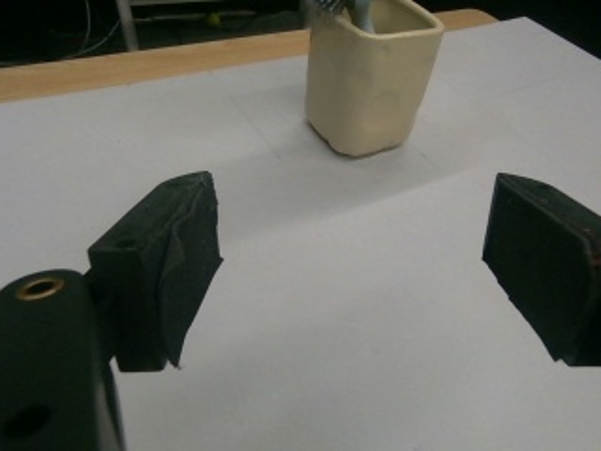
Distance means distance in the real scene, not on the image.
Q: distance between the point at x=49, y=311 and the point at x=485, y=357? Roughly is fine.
About 0.24 m
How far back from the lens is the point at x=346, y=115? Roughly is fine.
About 0.32 m
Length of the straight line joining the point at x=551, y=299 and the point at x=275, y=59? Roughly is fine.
About 0.43 m
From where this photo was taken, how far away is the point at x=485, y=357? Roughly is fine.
About 0.24 m
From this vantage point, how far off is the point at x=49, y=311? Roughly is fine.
About 0.07 m
